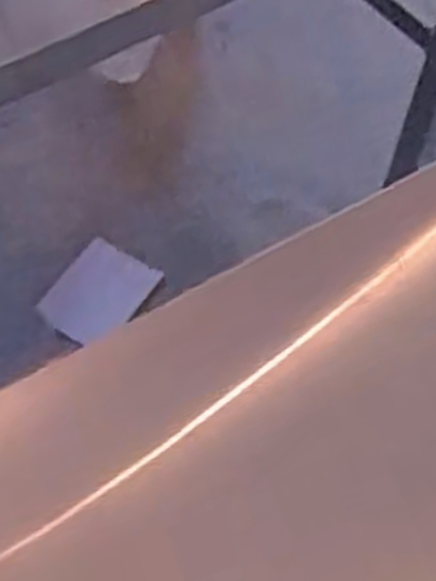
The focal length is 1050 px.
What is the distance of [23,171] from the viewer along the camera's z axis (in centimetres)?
117.8

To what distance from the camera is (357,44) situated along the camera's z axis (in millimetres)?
1393

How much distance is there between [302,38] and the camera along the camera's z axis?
1389 mm

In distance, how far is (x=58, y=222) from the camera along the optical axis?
1163mm

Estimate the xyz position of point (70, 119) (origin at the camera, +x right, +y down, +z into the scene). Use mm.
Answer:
(-173, -201, 1209)

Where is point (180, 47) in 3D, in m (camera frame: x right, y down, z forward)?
(-0.044, -0.287, 1.216)

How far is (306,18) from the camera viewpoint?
1.370m

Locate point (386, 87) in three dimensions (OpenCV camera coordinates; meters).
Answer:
(0.227, -0.277, 1.427)

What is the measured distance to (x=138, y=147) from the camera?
1.213 metres

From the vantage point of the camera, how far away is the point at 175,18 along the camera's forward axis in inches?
23.22

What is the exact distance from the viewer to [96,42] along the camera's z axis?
0.565 m

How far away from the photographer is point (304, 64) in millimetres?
1413

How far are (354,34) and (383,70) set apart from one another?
0.068 meters
